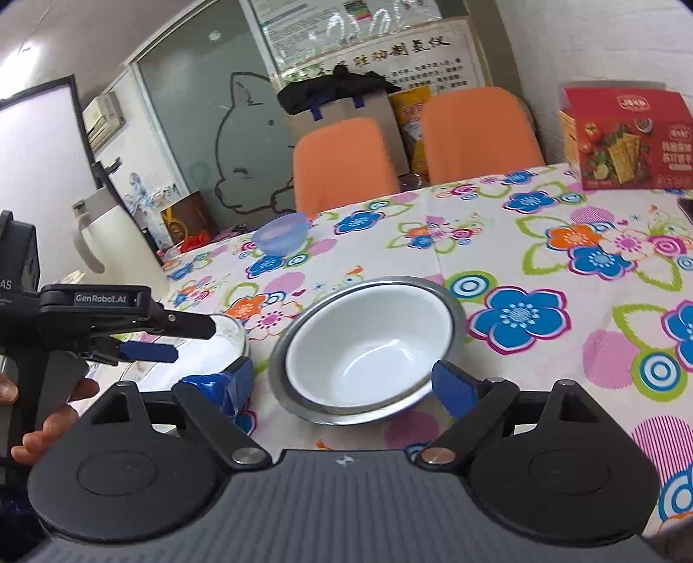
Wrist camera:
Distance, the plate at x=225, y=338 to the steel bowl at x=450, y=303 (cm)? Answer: 23cm.
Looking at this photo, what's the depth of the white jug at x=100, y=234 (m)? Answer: 0.46m.
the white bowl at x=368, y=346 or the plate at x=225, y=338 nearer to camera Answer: The white bowl.
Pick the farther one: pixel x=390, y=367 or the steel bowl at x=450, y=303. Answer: Pixel x=390, y=367.
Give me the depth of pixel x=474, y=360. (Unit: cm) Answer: 22cm.
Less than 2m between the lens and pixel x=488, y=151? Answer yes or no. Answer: Yes.
